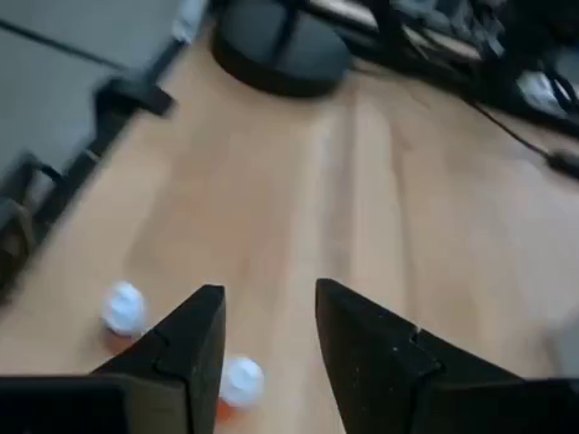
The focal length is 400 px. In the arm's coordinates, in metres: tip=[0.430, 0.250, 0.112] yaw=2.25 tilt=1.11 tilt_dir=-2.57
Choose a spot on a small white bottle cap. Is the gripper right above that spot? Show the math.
Small white bottle cap: at (243, 373)
Where the gripper would land: (206, 420)
Gap right in the picture ≈ 0.009 m
Gap up in the picture ≈ 0.007 m
Picture right, in the arm's axes = (cos(yaw), sin(yaw)) = (cos(2.25), sin(2.25)) = (-0.628, 0.778)
Picture up, in the arm's axes = (-sin(yaw), cos(yaw)) = (-0.778, -0.628)
Move = gap right × picture right + gap up × picture up = 0.009 × (-0.628, 0.778) + 0.007 × (-0.778, -0.628) = (-0.011, 0.003) m
Goal = tip + move = (0.430, 0.250) + (-0.011, 0.003) = (0.419, 0.253) m
Length of the move = √((-0.011)² + 0.003²) = 0.011 m
Lined up (within 0.02 m)? 0.011 < 0.02, so yes
